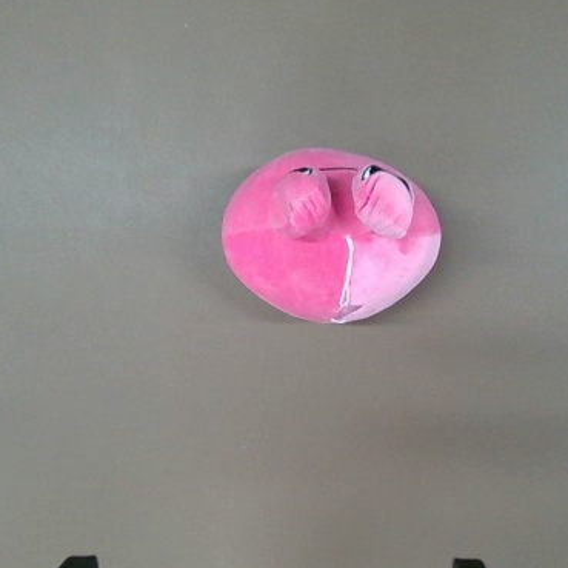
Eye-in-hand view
4 in wide hole, the pink toy @ x=330, y=234 pass or not
Answer yes or no.
No
